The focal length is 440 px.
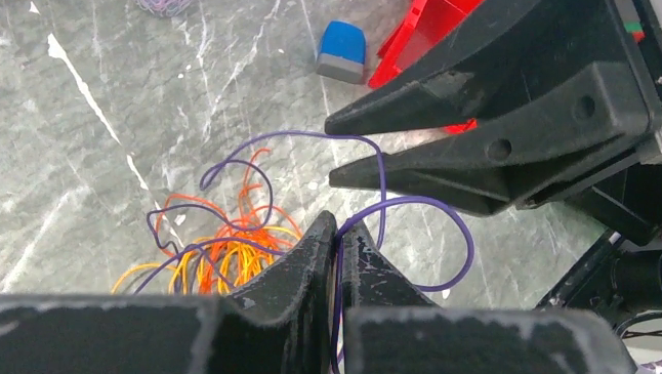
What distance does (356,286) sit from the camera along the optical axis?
0.086 meters

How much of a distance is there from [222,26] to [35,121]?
0.547 feet

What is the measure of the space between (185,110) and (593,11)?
0.315 m

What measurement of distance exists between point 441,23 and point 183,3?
271 mm

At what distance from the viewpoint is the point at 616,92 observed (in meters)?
0.118

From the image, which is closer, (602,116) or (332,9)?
(602,116)

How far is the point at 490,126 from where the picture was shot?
0.506 feet

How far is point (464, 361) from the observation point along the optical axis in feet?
0.103

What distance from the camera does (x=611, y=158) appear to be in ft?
0.481

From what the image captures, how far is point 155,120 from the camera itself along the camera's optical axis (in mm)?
363

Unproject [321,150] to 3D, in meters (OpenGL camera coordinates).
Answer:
(-0.008, 0.034, -0.403)

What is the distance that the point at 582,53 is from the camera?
0.139 m

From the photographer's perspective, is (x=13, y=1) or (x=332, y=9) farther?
(x=332, y=9)

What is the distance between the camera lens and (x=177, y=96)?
37.3 cm

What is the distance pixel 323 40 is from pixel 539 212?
0.293m

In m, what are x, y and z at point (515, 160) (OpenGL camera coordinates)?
(0.063, 0.009, -0.147)

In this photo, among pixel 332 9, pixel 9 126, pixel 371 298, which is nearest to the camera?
pixel 371 298

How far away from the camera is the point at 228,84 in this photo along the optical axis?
389mm

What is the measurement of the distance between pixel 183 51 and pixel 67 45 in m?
0.086

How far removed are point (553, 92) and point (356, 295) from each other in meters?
0.098

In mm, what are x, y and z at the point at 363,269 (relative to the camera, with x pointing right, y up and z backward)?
(7, -18, -95)

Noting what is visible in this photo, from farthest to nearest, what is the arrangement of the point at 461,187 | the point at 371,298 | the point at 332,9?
the point at 332,9 > the point at 461,187 > the point at 371,298

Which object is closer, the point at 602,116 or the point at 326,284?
the point at 326,284
